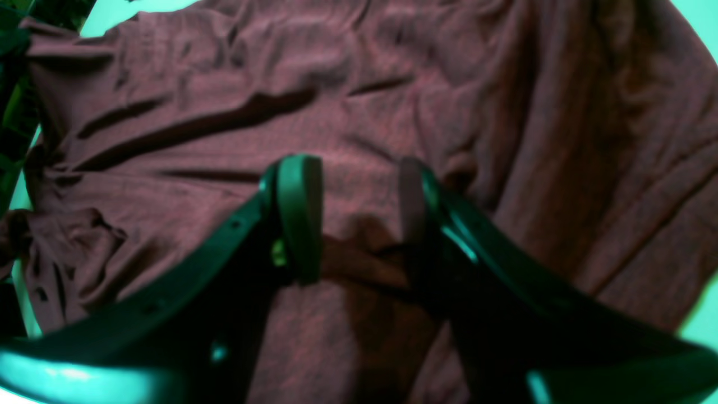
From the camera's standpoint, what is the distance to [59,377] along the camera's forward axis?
0.131 ft

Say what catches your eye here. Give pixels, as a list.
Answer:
- t-shirt (392, 113)
